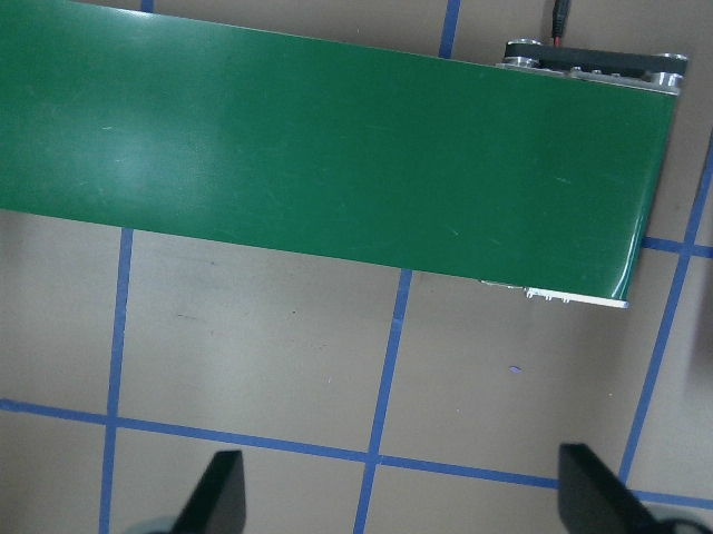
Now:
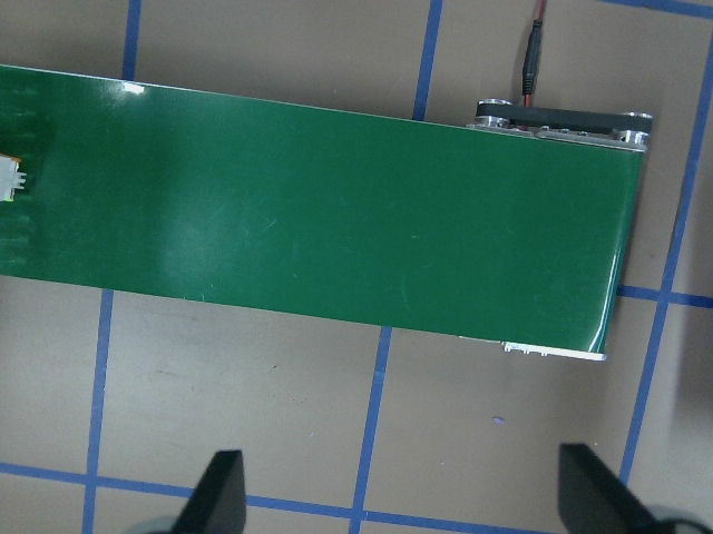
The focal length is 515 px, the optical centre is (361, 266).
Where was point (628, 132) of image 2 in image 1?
[662, 75]
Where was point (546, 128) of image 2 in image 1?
[577, 69]
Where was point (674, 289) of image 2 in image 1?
[697, 242]
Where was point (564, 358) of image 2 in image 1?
[586, 305]
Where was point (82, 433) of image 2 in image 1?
[103, 374]
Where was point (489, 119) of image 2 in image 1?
[518, 60]
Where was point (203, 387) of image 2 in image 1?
[222, 331]
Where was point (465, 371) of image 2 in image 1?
[483, 319]
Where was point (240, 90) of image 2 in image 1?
[261, 28]
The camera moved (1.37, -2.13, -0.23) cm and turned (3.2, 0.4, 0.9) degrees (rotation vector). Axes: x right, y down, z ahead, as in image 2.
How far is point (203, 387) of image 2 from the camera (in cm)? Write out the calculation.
Match in image 1: (222, 331)
Lens distortion: small
Corrected for the turn = (222, 331) rotated by (-3.2, -0.4, -0.9) degrees = (218, 363)
Parallax in y = 363 − 387 = -24 px
Pixels from centre = 363 − 266 = 97 px
Depth = (focal length × move down − pixels from centre × move ahead) ÷ parallax = (515 × (-2.13) − 97 × (-0.23)) ÷ (-24) = (-1096.95 − (-22.31)) ÷ (-24) = -1074.64 ÷ (-24) = 44.8 cm
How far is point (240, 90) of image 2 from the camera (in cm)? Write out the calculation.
Match in image 1: (261, 28)
Lens distortion: small
Corrected for the turn = (261, 28) rotated by (-3.2, -0.4, -0.9) degrees = (256, 63)
Parallax in y = 63 − 90 = -27 px
Pixels from centre = 63 − 266 = -203 px
Depth = (focal length × move down − pixels from centre × move ahead) ÷ parallax = (515 × (-2.13) − (-203) × (-0.23)) ÷ (-27) = (-1096.95 − 46.69) ÷ (-27) = -1143.64 ÷ (-27) = 42.4 cm
